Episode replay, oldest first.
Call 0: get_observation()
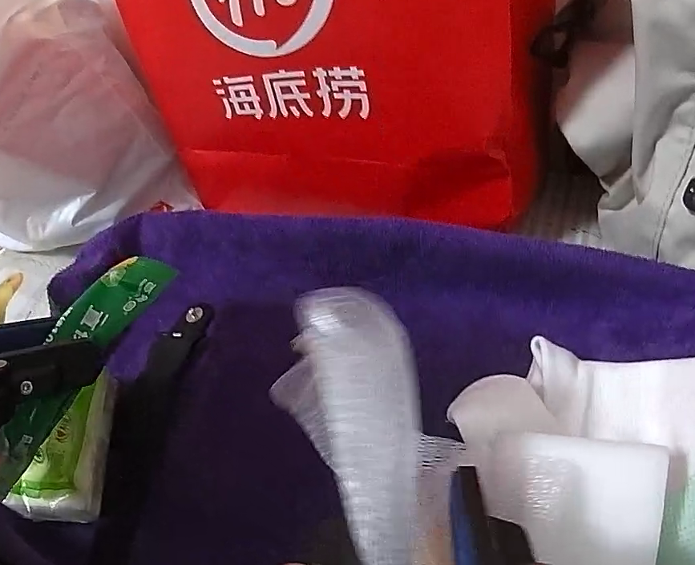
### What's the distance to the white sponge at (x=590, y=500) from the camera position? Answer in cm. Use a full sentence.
The distance from the camera to the white sponge at (x=590, y=500) is 10.2 centimeters.

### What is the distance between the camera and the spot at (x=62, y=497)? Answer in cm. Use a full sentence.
The range from the camera to the spot at (x=62, y=497) is 17.7 centimeters.

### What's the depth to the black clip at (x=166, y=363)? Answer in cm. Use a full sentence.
From the viewpoint of this photo, the black clip at (x=166, y=363) is 24.5 centimeters away.

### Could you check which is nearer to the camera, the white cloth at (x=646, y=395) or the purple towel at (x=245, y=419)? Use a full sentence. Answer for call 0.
When the white cloth at (x=646, y=395) and the purple towel at (x=245, y=419) are compared by distance to the camera, the closer is the white cloth.

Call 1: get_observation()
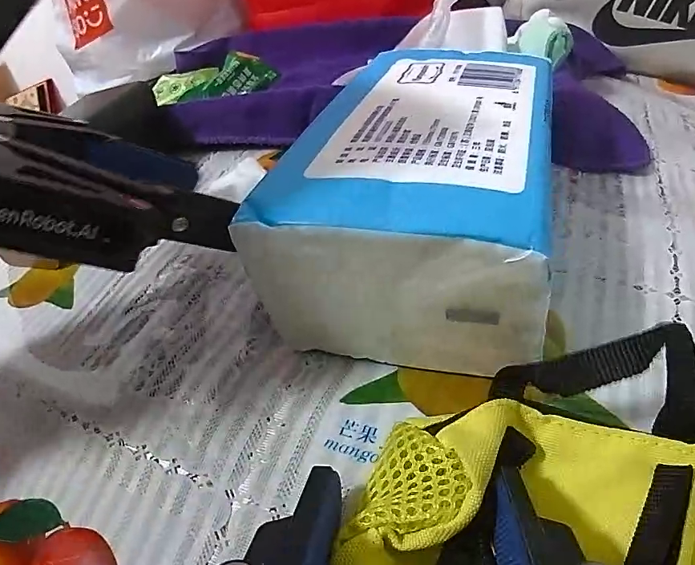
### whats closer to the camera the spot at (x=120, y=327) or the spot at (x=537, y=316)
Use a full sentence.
Of the spot at (x=120, y=327) and the spot at (x=537, y=316), the lower depth value goes to the spot at (x=537, y=316).

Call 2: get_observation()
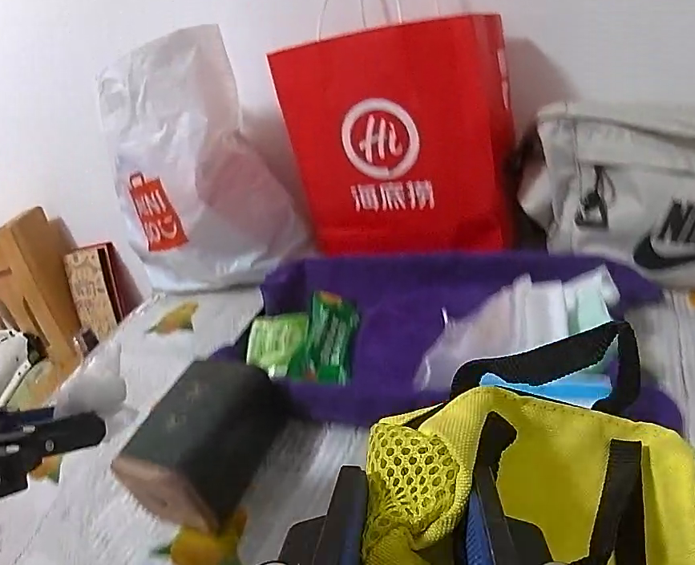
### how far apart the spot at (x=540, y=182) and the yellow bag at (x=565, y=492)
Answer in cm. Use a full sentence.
The yellow bag at (x=565, y=492) lies at a distance from the spot at (x=540, y=182) of about 42.5 centimeters.

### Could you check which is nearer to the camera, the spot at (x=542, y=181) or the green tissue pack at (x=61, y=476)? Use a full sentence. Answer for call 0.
Between the spot at (x=542, y=181) and the green tissue pack at (x=61, y=476), the one that comes first in depth is the green tissue pack at (x=61, y=476).

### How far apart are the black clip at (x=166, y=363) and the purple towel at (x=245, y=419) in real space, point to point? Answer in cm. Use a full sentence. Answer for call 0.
The segment joining the black clip at (x=166, y=363) and the purple towel at (x=245, y=419) has a length of 6.3 centimeters.

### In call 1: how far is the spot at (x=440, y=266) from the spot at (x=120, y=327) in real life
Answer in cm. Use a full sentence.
Measured point to point, the spot at (x=120, y=327) and the spot at (x=440, y=266) are 14.6 centimeters apart.

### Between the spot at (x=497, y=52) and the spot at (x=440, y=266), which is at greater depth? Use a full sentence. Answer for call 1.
Between the spot at (x=497, y=52) and the spot at (x=440, y=266), the one lying at greater depth is the spot at (x=497, y=52).

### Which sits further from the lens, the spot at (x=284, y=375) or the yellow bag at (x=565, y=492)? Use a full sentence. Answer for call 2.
Ranking the yellow bag at (x=565, y=492) and the spot at (x=284, y=375) by depth, the farther comes out as the spot at (x=284, y=375).

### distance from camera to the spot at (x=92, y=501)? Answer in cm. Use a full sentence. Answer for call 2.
The spot at (x=92, y=501) has a depth from the camera of 35.8 centimeters.

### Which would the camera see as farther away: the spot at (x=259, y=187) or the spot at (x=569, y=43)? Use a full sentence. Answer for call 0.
When the spot at (x=259, y=187) and the spot at (x=569, y=43) are compared by camera distance, the farther is the spot at (x=259, y=187).

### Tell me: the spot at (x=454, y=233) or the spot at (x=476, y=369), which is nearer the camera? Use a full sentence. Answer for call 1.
In the depth comparison of the spot at (x=454, y=233) and the spot at (x=476, y=369), the closer one is the spot at (x=454, y=233).

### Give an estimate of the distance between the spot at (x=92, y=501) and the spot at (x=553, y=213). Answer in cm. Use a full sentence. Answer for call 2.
From the spot at (x=92, y=501) to the spot at (x=553, y=213) it is 52.1 centimeters.

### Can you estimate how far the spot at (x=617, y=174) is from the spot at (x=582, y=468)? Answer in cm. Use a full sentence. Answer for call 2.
As the crow flies, the spot at (x=582, y=468) to the spot at (x=617, y=174) is 37.8 centimeters.

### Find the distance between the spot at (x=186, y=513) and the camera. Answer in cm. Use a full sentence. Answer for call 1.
The spot at (x=186, y=513) sits 12.9 centimeters from the camera.

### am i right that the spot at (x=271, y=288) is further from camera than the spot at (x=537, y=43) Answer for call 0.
Yep.

